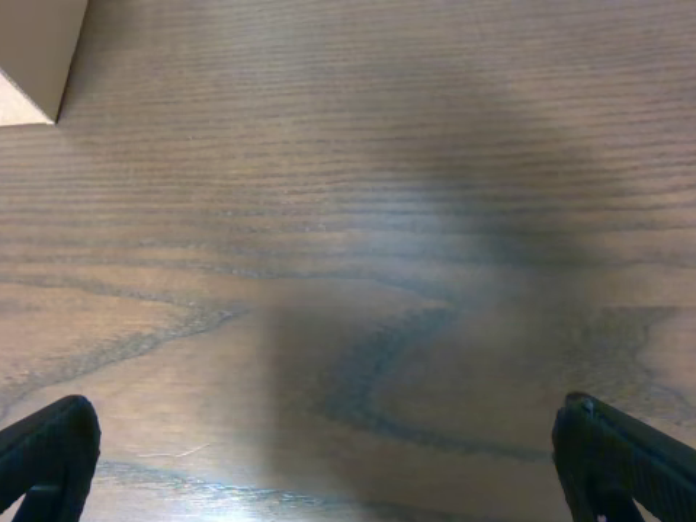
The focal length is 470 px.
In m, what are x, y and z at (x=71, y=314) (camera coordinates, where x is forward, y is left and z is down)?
(0.187, 0.114, 0.022)

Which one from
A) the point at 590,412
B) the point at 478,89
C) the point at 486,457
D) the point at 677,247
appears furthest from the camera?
the point at 478,89

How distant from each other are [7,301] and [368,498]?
16.6 centimetres

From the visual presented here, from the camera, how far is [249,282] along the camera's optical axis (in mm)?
189

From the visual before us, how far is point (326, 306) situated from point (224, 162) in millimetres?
82

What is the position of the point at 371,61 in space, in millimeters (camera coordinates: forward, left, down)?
(227, -11, -96)

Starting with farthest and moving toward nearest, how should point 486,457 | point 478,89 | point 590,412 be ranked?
point 478,89, point 486,457, point 590,412

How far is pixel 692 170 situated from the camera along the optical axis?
0.650ft

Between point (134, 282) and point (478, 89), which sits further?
point (478, 89)

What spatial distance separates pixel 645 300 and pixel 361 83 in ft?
0.49

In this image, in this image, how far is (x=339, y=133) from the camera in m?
0.21

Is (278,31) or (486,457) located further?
(278,31)

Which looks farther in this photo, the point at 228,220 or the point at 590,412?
the point at 228,220

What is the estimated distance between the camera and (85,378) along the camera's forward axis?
178 mm

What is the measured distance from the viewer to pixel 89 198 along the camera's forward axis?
0.678 feet

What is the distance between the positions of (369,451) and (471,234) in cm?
9.2

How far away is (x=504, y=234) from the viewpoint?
19.2 cm

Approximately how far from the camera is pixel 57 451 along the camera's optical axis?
8.1cm

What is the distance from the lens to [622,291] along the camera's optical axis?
7.15 inches

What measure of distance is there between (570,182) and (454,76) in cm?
7.2

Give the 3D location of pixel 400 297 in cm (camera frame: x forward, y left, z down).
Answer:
(18.4, -2.0, 1.4)

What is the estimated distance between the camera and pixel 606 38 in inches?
8.85

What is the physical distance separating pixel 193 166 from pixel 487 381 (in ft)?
0.50
